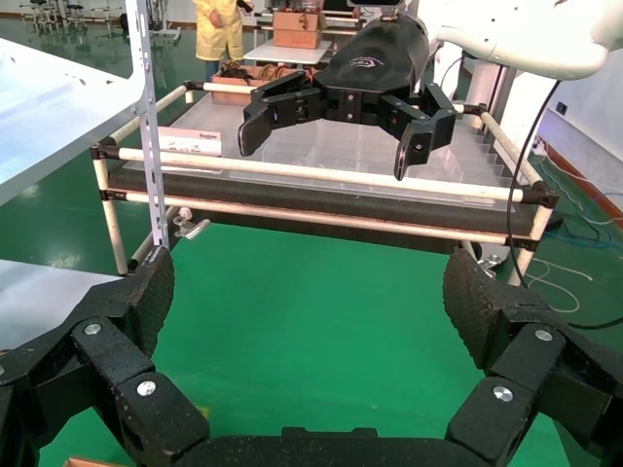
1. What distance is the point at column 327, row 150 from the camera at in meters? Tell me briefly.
Maybe 1.20 meters.
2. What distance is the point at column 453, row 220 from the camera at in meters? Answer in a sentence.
It's roughly 0.90 meters from the lens.
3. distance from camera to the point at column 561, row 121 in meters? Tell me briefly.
Estimated at 2.95 meters.
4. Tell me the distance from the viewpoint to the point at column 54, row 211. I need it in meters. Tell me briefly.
Looks like 2.18 meters.
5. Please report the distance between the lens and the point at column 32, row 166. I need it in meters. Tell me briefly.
0.40 meters or so.
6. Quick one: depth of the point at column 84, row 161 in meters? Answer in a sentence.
The camera is 2.68 meters from the point at column 84, row 161.
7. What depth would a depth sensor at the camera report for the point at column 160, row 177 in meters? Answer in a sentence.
It's roughly 0.72 meters from the lens.
